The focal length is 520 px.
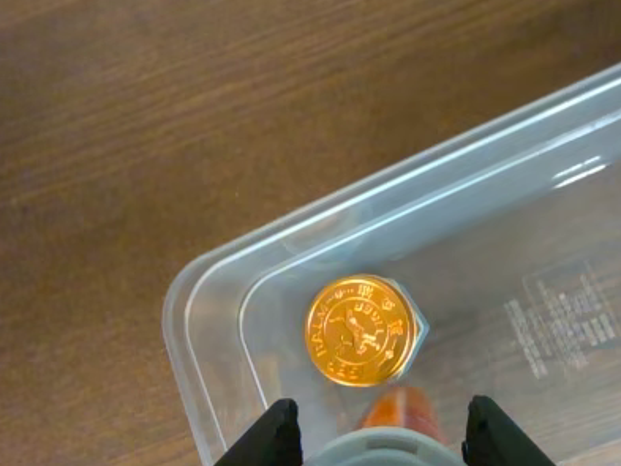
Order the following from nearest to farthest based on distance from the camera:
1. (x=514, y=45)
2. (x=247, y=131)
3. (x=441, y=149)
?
(x=441, y=149) < (x=514, y=45) < (x=247, y=131)

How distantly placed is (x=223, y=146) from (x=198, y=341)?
0.139 metres

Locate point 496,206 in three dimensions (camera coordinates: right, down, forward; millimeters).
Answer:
(85, -12, 226)

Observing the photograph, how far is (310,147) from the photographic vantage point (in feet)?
0.842

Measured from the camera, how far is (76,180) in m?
0.290

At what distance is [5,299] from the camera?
0.950 ft

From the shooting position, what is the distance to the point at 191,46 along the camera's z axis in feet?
0.934

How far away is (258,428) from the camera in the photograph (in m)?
0.081

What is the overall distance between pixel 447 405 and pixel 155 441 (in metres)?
0.140

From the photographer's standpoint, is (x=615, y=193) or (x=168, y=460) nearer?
(x=615, y=193)

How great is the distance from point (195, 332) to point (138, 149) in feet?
0.517

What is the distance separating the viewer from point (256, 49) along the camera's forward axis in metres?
0.274

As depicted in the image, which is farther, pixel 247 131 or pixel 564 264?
pixel 247 131

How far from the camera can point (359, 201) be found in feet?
0.471

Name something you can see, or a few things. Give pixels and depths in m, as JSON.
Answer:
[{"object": "gold-lidded jar", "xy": [361, 332], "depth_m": 0.178}]

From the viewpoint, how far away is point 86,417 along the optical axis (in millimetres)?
267

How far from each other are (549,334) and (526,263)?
0.033 meters

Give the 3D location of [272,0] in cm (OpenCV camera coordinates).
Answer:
(-1.9, -12.2, 27.6)
